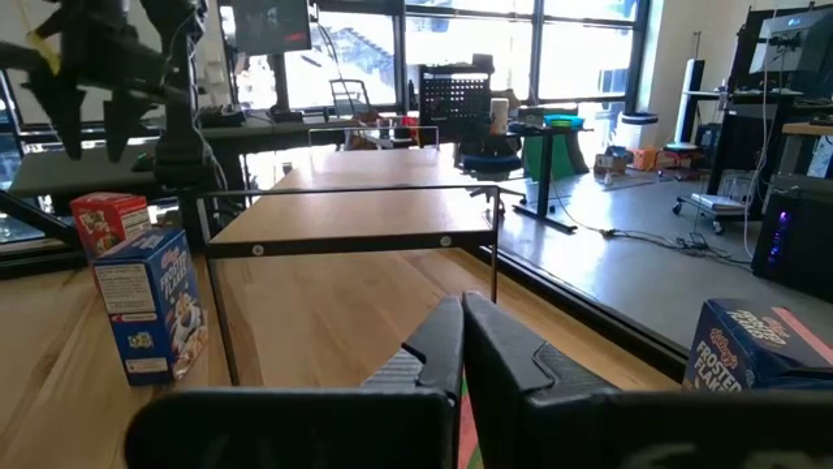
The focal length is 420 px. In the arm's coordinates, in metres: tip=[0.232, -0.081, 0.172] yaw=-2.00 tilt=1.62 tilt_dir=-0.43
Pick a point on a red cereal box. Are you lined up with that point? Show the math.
Red cereal box: pixel (111, 214)
Spot straight below the gripper: below the picture
Error right in the picture ≈ -0.316 m
Error up in the picture ≈ 0.295 m
Picture right, in the arm's axes = (cos(yaw), sin(yaw)) = (cos(-2.00), sin(-2.00)) = (-0.416, -0.909)
Picture up, in the arm's axes = (-sin(yaw), cos(yaw)) = (0.909, -0.416)
Move = error right × picture right + error up × picture up = -0.316 × (-0.416, -0.909) + 0.295 × (0.909, -0.416) = (0.400, 0.165) m
Goal = tip + move = (0.232, -0.081) + (0.400, 0.165) = (0.632, 0.084) m
Distance to move = √(0.400² + 0.165²) = 0.433 m
Lined up (within 0.02 m)? 0.433 ≥ 0.02, so no
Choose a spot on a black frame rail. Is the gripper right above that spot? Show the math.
Black frame rail: pixel (440, 240)
Spot straight below the gripper: below the picture
Error right in the picture ≈ -0.001 m
Error up in the picture ≈ 0.179 m
Picture right, in the arm's axes = (cos(yaw), sin(yaw)) = (cos(-2.00), sin(-2.00)) = (-0.416, -0.909)
Picture up, in the arm's axes = (-sin(yaw), cos(yaw)) = (0.909, -0.416)
Move = error right × picture right + error up × picture up = -0.001 × (-0.416, -0.909) + 0.179 × (0.909, -0.416) = (0.163, -0.074) m
Goal = tip + move = (0.232, -0.081) + (0.163, -0.074) = (0.395, -0.155) m
Distance to move = √(0.163² + (-0.074)²) = 0.179 m
Lined up (within 0.02 m)? 0.179 ≥ 0.02, so no
